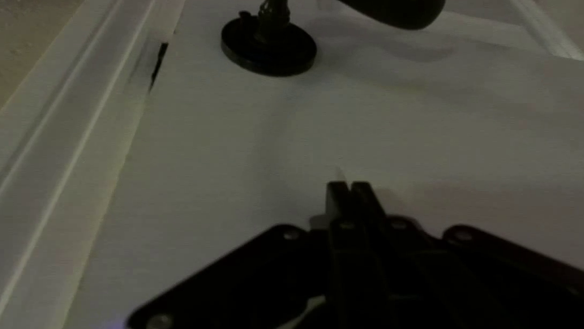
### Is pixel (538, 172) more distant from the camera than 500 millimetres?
No.

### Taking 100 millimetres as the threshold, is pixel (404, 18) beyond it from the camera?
Yes.

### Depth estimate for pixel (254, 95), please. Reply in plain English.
Roughly 241 millimetres from the viewpoint.

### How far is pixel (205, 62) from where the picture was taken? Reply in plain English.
255 millimetres, roughly.

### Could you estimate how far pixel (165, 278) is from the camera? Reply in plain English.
I'd estimate 157 millimetres.

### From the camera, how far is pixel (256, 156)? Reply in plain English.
About 208 millimetres.

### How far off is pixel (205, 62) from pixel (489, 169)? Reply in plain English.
185 millimetres

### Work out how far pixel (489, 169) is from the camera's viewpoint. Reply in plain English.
The depth is 231 millimetres.

